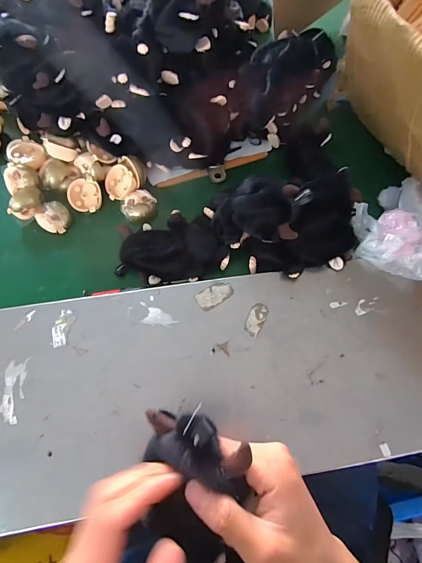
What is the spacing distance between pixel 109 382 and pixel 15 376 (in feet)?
0.36

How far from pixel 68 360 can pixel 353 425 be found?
34.0 centimetres

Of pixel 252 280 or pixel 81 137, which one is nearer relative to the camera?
pixel 252 280

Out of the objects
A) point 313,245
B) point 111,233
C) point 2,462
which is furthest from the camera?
point 111,233

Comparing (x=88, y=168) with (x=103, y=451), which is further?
(x=88, y=168)

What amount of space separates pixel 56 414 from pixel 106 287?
0.566 feet

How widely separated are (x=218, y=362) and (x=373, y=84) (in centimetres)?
44.0

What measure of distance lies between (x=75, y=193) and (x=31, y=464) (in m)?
0.35

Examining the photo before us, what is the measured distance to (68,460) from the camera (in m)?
0.33

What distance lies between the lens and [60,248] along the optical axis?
45.7cm

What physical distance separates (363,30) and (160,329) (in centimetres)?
46.1

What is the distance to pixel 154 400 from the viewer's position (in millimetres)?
354

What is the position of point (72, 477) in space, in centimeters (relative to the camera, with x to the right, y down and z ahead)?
(-14.6, 20.7, 32.1)

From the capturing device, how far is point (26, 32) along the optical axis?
365 mm

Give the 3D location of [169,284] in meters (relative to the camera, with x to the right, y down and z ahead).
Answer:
(-0.056, 0.005, 0.423)

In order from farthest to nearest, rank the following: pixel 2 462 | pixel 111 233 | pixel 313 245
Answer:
pixel 111 233 → pixel 313 245 → pixel 2 462

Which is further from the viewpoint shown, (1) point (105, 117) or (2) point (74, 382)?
(1) point (105, 117)

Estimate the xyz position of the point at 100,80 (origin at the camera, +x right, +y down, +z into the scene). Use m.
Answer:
(-0.146, -0.264, 0.419)

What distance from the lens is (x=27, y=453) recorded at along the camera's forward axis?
32.8 centimetres

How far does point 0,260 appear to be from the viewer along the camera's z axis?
44.8 cm

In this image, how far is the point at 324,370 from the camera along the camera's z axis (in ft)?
1.24

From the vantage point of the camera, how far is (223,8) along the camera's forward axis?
441 millimetres

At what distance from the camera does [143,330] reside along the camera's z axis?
38.6 cm
